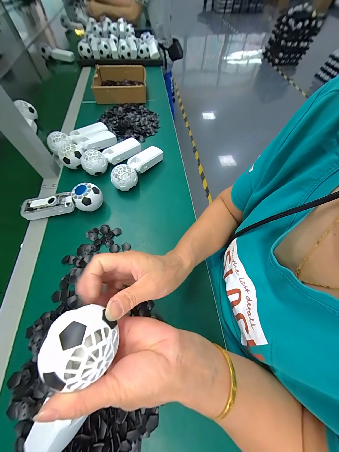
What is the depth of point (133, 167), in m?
0.403
